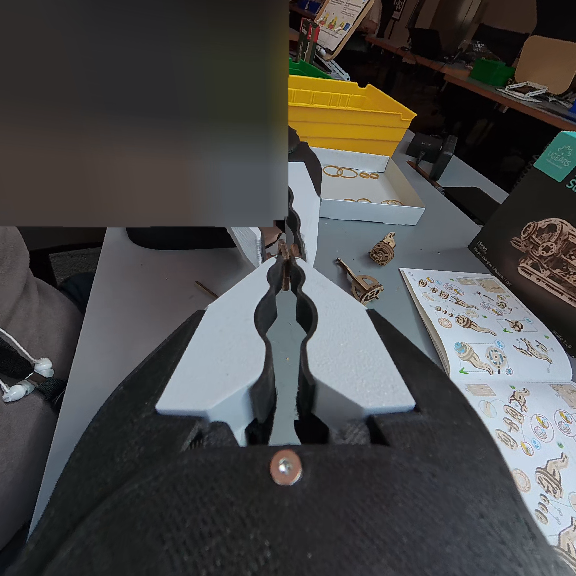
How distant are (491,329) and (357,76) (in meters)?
4.128

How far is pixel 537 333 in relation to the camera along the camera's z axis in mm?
298

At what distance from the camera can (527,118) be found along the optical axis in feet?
4.990

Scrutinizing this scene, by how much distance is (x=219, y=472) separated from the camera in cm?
5.1

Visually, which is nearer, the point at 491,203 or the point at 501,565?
the point at 501,565

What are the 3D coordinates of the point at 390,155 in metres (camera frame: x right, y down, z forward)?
(0.221, -0.287, 0.567)

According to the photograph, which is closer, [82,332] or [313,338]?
[313,338]

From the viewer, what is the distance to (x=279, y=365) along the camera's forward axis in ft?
0.825

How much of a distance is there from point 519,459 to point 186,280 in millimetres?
347

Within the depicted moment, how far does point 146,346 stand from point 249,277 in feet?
0.596

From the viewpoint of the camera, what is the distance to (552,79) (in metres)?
1.476

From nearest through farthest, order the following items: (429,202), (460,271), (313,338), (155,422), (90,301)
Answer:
(155,422) → (313,338) → (90,301) → (460,271) → (429,202)

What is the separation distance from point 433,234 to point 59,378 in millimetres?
512

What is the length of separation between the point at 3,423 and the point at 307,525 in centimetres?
29.2

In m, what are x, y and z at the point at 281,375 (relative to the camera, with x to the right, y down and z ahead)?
(-0.006, 0.079, 0.245)

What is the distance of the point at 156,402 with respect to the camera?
0.067 meters

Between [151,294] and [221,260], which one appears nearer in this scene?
[151,294]

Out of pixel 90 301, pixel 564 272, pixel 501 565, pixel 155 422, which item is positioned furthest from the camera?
pixel 564 272

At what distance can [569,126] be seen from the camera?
124.1 centimetres

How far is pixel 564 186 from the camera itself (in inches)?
11.37

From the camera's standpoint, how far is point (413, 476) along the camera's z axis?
0.050m

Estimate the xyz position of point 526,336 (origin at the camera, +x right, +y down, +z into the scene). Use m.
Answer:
(0.264, 0.053, 0.294)
